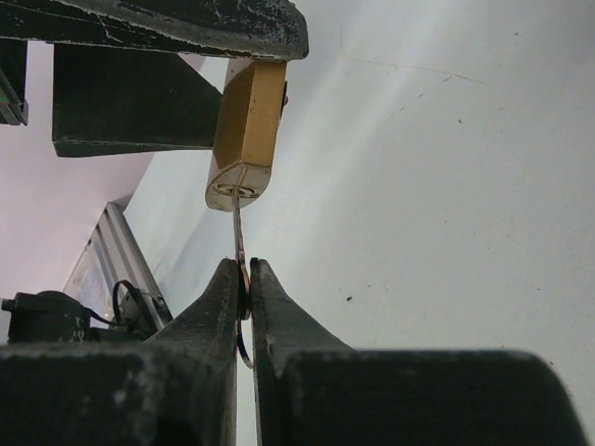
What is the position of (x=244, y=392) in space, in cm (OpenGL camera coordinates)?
(-1.2, -3.9, -10.0)

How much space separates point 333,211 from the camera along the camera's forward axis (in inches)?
13.29

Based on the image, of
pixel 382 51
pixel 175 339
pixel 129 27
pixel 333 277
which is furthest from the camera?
pixel 382 51

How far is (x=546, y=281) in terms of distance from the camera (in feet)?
0.749

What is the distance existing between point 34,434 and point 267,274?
0.101m

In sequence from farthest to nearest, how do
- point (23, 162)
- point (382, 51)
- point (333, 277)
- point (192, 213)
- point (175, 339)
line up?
point (23, 162)
point (192, 213)
point (382, 51)
point (333, 277)
point (175, 339)

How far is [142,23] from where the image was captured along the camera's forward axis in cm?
9.7

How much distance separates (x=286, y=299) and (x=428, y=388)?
0.242 feet

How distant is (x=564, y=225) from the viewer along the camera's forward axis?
9.07 inches

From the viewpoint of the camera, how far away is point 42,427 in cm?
3.0

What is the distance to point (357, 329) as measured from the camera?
11.49 inches

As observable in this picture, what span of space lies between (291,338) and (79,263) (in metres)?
0.690

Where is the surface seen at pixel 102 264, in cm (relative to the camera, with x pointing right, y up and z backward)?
(-28.0, -6.0, -60.2)

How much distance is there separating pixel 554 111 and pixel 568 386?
0.140 meters

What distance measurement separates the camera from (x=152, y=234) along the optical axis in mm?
533

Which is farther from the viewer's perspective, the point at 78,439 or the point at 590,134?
the point at 590,134

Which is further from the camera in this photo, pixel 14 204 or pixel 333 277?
pixel 14 204

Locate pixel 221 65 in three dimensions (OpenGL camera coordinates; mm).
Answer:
(-100, 206, -566)

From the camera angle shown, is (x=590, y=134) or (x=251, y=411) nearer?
(x=251, y=411)

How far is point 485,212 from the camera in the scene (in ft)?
0.850

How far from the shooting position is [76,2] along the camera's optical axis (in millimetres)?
87

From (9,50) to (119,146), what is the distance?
2.18 inches

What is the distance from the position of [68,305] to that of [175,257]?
129 mm
